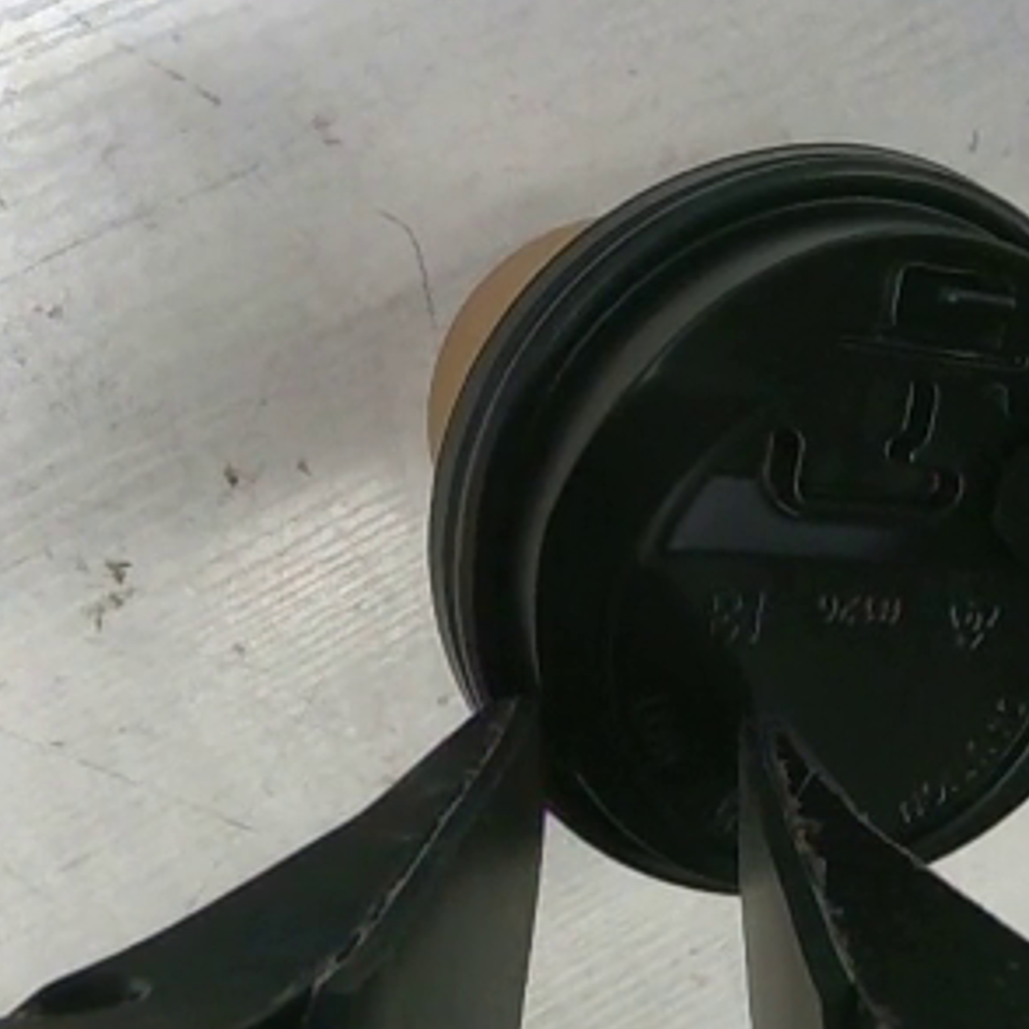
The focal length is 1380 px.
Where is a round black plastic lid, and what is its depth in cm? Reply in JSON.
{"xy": [740, 425], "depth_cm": 14.2}
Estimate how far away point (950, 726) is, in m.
0.162
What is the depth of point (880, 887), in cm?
9.4
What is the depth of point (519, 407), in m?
0.143
